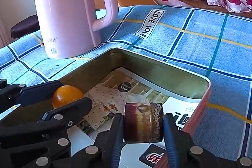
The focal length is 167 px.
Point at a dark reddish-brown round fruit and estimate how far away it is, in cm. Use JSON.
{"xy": [143, 122], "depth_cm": 11.4}
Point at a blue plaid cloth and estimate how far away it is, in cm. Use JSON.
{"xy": [248, 57], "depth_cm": 25.3}
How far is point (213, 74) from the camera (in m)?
0.24
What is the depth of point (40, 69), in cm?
29.2
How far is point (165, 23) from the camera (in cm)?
34.7
